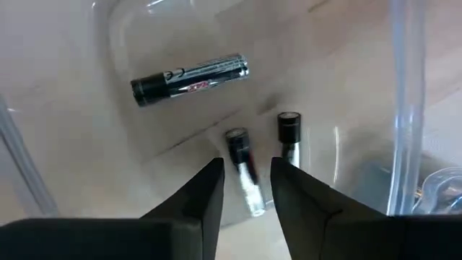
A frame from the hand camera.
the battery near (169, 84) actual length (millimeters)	50
